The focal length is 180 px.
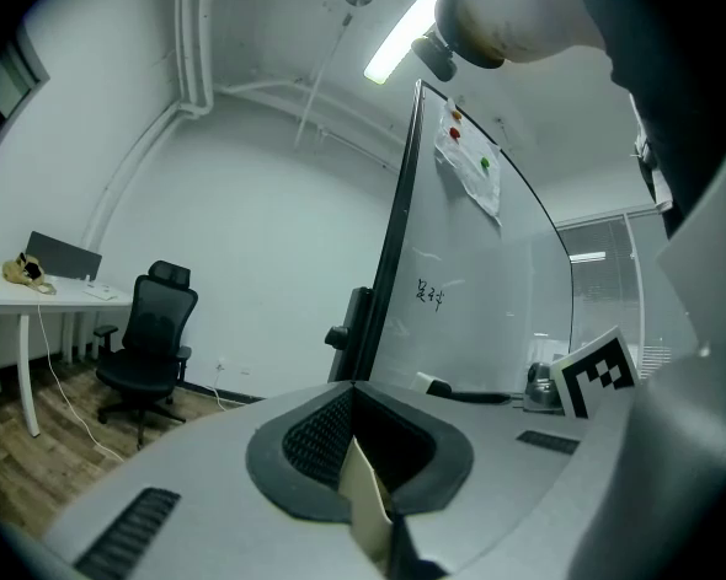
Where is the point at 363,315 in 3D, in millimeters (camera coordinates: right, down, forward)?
(1, 26, 189)

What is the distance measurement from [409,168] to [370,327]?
0.231 m

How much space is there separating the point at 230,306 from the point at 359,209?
1791 mm

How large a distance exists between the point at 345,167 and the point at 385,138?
711 millimetres

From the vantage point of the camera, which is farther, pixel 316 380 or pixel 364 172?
pixel 364 172

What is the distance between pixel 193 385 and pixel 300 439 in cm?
220.8

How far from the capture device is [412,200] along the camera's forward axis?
0.778 feet

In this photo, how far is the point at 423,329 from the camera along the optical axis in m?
0.228

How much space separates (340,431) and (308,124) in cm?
292.3

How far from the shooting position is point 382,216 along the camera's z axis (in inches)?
91.00

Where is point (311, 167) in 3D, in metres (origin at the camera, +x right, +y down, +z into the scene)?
(-0.590, -1.449, 1.910)

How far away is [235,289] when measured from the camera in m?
1.535

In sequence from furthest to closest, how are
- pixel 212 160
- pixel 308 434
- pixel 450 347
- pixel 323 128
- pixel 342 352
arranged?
pixel 323 128
pixel 212 160
pixel 450 347
pixel 342 352
pixel 308 434

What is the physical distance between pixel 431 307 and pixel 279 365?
6.183ft

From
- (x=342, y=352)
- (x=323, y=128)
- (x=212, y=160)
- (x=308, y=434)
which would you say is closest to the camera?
(x=308, y=434)

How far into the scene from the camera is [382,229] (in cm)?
230.5

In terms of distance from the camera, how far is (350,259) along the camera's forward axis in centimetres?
208.5

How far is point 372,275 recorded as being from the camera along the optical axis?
7.246ft

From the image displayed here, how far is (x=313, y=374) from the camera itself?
184.6 cm

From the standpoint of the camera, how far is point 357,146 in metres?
2.098

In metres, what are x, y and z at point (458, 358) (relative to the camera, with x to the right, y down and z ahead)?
(0.143, 0.102, 0.253)

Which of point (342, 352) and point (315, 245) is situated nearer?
point (342, 352)

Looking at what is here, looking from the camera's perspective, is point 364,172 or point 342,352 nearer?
point 342,352
